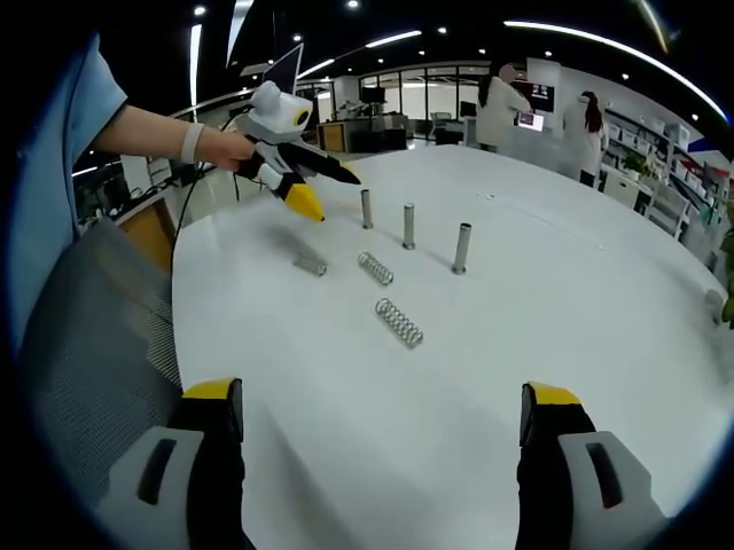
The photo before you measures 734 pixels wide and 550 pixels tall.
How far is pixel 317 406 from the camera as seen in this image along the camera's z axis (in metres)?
0.159

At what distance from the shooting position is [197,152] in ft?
0.747

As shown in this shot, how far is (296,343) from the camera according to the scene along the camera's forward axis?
0.204 meters

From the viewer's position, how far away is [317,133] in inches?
186.27

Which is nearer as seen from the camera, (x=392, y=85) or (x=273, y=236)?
(x=273, y=236)

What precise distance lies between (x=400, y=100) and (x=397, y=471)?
6615 millimetres

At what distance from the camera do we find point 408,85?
463.9 cm

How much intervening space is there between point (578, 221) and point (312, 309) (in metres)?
0.540

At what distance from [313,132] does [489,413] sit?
606.8 centimetres

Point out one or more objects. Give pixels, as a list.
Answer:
- mesh chair (93,344)

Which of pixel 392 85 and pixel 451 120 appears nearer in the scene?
pixel 451 120

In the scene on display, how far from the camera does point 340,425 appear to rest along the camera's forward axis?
147 millimetres

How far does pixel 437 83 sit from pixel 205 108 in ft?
19.069

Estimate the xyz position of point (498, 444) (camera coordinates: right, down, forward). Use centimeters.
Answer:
(8.3, 11.1, 12.4)

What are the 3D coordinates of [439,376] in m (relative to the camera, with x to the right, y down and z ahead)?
(0.049, 0.073, 0.172)

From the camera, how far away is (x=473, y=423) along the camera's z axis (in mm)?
140

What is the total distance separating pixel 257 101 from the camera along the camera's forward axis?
0.671 feet

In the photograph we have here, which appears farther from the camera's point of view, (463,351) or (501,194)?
(501,194)
